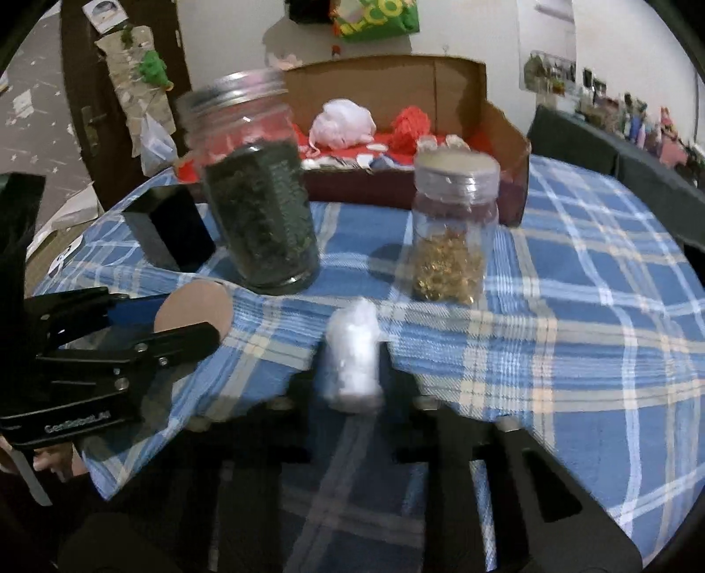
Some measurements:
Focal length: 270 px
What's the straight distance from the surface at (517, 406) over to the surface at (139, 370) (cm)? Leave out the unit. 17
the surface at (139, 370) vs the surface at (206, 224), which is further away surface at (206, 224)
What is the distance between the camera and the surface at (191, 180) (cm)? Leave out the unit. 27
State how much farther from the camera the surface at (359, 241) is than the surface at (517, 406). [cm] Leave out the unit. 10
